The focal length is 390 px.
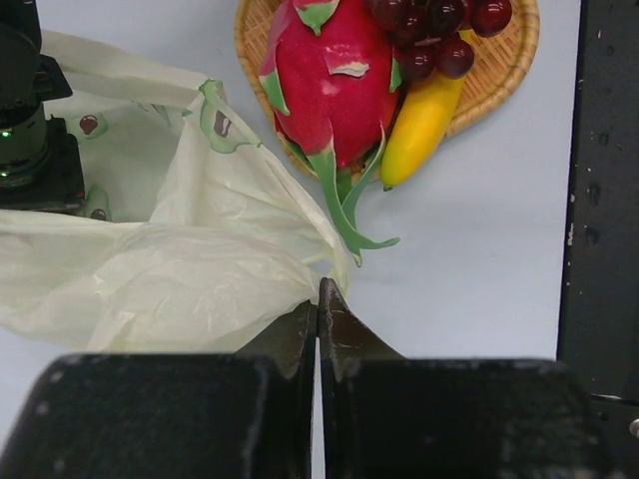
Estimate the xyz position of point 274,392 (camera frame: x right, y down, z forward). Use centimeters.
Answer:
(-0.5, 1.6, 4.0)

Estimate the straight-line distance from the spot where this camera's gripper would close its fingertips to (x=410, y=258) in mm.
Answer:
169

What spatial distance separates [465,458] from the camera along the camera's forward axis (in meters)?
0.030

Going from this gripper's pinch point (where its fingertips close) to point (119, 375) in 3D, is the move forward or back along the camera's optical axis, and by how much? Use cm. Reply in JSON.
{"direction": "back", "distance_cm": 11.6}

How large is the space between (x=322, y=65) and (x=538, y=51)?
0.160m

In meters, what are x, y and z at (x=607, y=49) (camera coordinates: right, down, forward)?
(0.186, -0.127, 0.253)

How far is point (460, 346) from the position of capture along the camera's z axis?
29.3 cm

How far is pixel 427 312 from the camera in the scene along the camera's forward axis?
0.300 meters

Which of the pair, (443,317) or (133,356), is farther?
(443,317)

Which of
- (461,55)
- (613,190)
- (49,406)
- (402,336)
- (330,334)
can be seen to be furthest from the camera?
(402,336)

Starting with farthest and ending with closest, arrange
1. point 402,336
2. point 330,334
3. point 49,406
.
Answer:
point 402,336
point 330,334
point 49,406

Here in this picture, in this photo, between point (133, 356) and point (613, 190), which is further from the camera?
point (613, 190)

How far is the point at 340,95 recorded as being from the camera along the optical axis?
0.223 m

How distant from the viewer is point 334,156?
0.227m

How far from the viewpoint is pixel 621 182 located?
25.3 cm

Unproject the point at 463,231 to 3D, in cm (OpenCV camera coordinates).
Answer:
(10.4, -0.8, 28.9)

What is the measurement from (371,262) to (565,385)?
28.1 cm

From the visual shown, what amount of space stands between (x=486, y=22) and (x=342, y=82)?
0.261 feet

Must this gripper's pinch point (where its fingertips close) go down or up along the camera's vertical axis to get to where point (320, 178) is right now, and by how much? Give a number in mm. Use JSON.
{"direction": "up", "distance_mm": 58}

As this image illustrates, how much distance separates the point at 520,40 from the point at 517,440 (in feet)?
0.953

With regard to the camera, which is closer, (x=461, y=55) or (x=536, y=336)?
(x=461, y=55)

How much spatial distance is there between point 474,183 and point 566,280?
92 mm

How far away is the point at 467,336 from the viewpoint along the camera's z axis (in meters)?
0.291

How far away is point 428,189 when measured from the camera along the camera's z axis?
0.971 feet

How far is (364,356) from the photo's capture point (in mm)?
80

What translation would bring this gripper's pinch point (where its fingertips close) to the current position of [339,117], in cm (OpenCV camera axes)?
(1.2, -9.1, 8.0)

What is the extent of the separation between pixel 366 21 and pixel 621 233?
21.2 centimetres
